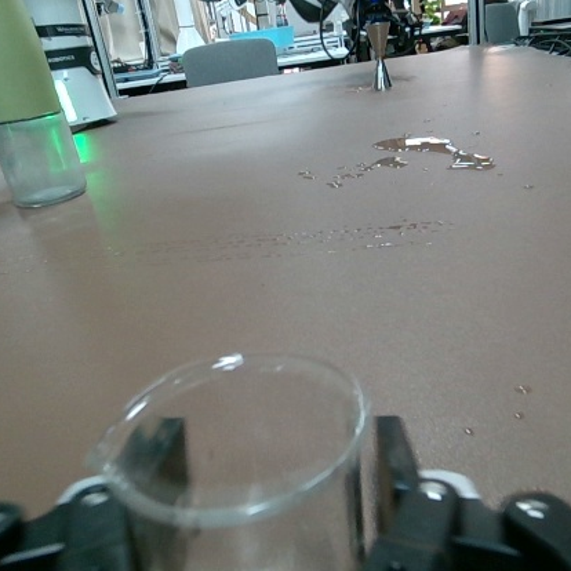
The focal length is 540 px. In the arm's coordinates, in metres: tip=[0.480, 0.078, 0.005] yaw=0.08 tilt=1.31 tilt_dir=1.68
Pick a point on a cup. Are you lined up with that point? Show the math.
Cup: at (231, 461)
Where the gripper would land if it went straight down: (286, 474)
Offset right in the image ≈ -0.019 m
Offset up in the image ≈ 0.007 m
Image right, in the arm's axes = (cos(yaw), sin(yaw)) = (cos(0.08), sin(0.08)) = (0.997, 0.080)
Image up, in the arm's axes = (-sin(yaw), cos(yaw)) = (-0.080, 0.997)
Move = offset right * image right + offset up * image up = -0.019 * (0.997, 0.080) + 0.007 * (-0.080, 0.997) = (-0.020, 0.005) m
Goal = tip + move = (0.480, 0.078) + (-0.020, 0.005) = (0.460, 0.083) m
Length of the move = sqrt((-0.020)^2 + 0.005^2) = 0.021 m
Lined up (within 0.02 m)? 0.021 >= 0.02, so no
